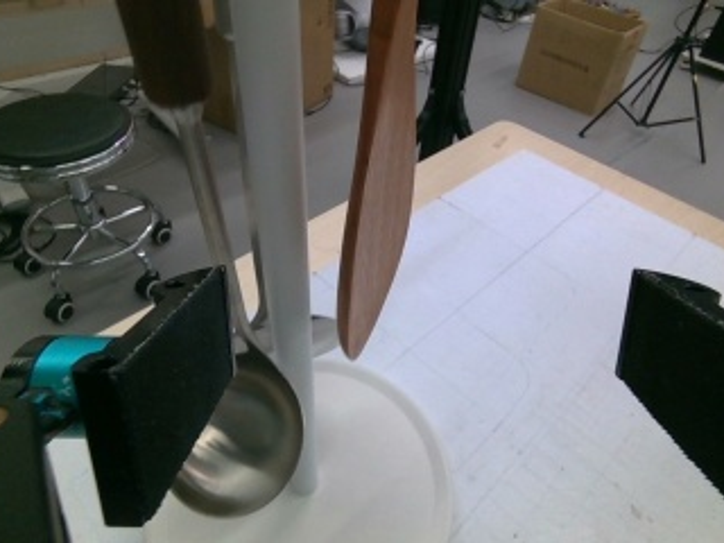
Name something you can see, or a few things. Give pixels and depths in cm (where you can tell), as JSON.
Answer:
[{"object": "dark brown wooden handle", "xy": [168, 50], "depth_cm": 11.2}, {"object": "polished steel ladle", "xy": [240, 437], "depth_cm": 21.9}, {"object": "flat reddish-brown wooden spatula", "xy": [381, 184]}]

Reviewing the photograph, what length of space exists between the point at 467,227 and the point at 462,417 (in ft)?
0.82

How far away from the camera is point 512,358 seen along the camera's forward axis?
44.3 cm

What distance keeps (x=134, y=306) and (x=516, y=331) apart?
3.615ft

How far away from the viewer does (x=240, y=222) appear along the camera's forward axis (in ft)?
5.02

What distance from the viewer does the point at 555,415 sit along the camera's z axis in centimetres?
40.4

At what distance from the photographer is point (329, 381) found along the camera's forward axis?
15.80 inches

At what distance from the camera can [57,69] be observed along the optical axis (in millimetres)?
2112

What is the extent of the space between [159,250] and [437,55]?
3.195 feet

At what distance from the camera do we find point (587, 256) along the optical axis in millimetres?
550

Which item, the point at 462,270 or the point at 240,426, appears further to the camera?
the point at 462,270

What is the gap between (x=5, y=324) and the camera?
1.22 m

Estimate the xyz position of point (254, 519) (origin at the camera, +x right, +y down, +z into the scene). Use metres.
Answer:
(-0.070, 0.163, 0.324)

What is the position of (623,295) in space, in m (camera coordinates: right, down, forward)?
(0.277, 0.025, 0.508)

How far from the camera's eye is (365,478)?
1.139 feet

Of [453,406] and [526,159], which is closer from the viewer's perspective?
[453,406]

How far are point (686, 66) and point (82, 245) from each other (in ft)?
9.83

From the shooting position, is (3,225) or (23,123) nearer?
(23,123)
